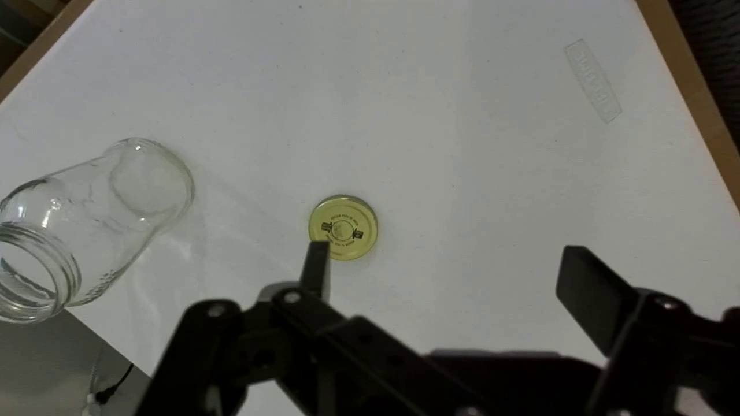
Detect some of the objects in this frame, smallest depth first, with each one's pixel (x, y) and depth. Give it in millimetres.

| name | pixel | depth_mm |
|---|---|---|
| clear glass jar | [66, 235] | 250 |
| gold jar lid | [348, 223] | 401 |

